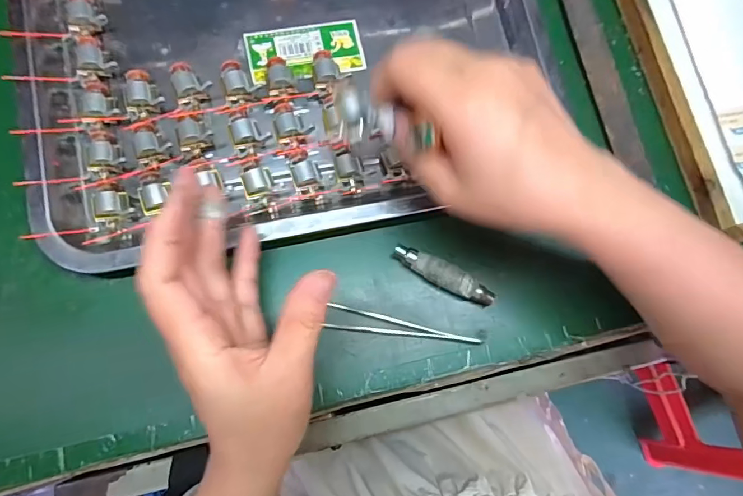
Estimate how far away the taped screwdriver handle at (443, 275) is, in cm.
29.4
